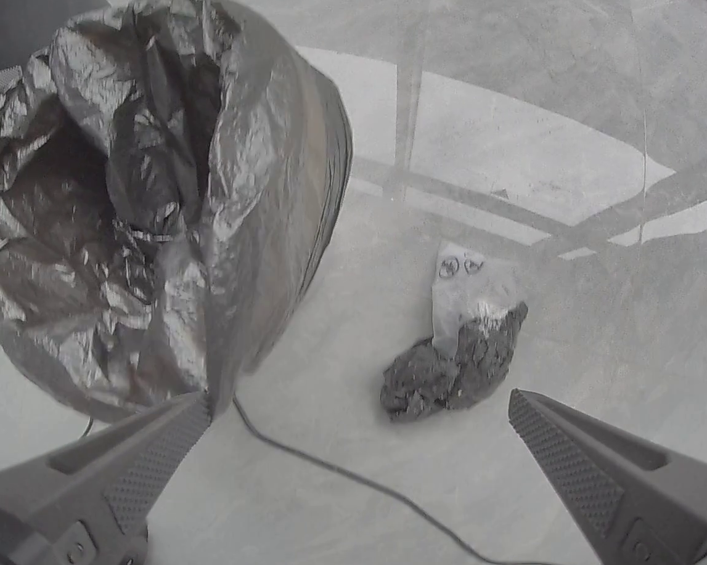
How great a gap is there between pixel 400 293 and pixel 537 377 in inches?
6.84

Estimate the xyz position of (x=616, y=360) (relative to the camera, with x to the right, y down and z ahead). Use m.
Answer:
(0.294, 0.097, 0.298)

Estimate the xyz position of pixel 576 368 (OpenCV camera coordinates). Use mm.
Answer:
(240, 100, 304)

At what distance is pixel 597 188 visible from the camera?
310mm

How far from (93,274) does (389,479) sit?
34.2cm

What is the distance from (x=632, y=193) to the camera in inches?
11.95

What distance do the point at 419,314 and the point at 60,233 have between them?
0.331 metres

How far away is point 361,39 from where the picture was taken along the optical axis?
355 mm

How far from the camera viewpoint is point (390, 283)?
34.2 centimetres

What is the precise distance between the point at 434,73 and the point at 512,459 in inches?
18.04

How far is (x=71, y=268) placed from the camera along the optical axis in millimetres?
188

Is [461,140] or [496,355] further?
[461,140]

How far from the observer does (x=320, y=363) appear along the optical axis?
1.118 ft

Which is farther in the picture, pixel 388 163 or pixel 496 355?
pixel 388 163

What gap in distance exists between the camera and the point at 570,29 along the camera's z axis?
0.320m

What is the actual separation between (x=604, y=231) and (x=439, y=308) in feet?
0.728

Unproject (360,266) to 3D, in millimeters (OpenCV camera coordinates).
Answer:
(7, -17, 347)

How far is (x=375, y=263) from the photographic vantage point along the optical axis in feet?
1.131

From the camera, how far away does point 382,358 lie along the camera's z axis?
33.5 centimetres

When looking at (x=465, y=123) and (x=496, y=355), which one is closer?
(x=496, y=355)

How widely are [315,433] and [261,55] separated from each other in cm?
34.2
